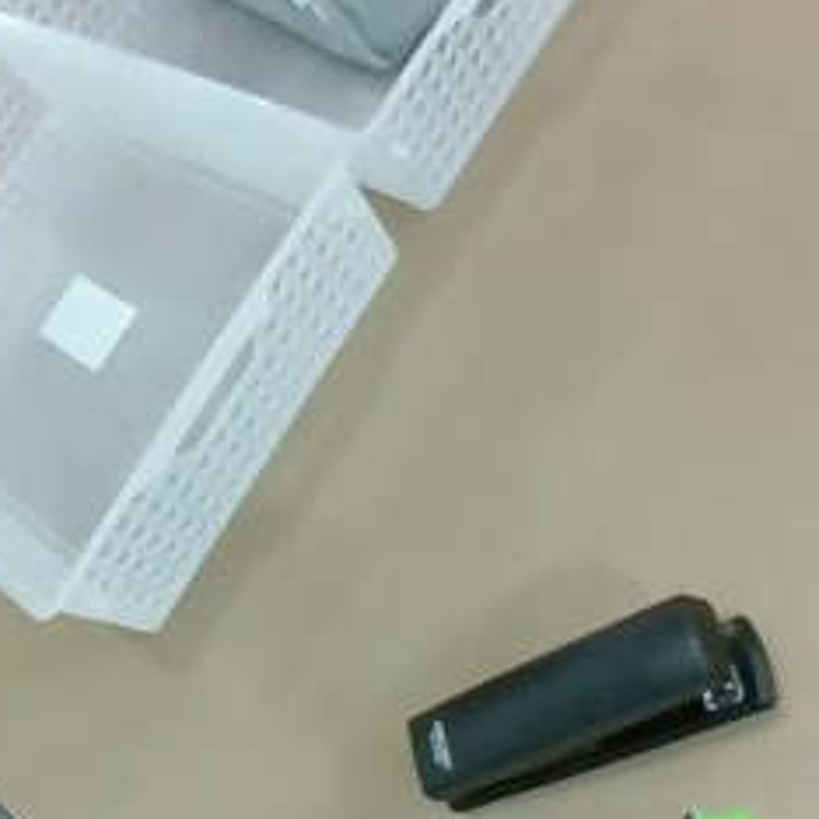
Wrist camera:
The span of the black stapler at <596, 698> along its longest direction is 121 millimeters.
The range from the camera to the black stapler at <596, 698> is 381 millimeters.
